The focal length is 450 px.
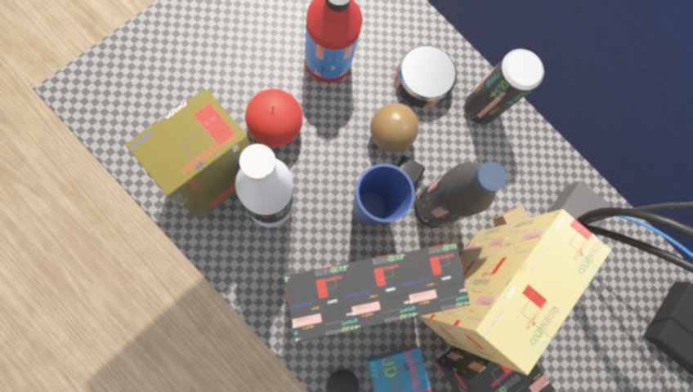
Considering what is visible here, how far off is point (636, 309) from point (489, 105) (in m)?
0.362

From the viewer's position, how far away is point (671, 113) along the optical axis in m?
0.745

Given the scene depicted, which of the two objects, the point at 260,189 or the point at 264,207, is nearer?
the point at 260,189

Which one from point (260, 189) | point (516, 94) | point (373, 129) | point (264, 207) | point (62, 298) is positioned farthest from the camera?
point (62, 298)

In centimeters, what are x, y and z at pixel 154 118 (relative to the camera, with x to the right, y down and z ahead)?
(-26.2, -10.6, 61.8)

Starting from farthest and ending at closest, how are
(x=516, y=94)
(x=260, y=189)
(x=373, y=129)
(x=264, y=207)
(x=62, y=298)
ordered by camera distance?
(x=62, y=298) → (x=373, y=129) → (x=516, y=94) → (x=264, y=207) → (x=260, y=189)

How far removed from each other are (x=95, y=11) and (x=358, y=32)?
1423 mm

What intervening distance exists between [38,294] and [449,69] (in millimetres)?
1405

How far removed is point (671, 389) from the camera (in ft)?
2.073

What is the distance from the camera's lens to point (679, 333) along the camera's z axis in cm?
61.5

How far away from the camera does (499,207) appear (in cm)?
65.2

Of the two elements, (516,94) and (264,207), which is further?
(516,94)

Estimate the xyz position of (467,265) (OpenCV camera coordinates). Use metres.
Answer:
(0.152, 0.088, 0.571)

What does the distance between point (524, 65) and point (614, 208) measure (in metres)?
0.196

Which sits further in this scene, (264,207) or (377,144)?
(377,144)

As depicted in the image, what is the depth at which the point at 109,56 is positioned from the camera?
0.627m

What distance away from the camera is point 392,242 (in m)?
0.625

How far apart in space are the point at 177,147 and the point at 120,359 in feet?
3.941

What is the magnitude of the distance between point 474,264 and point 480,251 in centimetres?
2.4

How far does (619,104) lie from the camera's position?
811 millimetres

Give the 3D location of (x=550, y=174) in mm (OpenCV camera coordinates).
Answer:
(302, -32, 671)

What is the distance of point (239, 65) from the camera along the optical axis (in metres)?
0.647

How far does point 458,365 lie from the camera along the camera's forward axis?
538mm
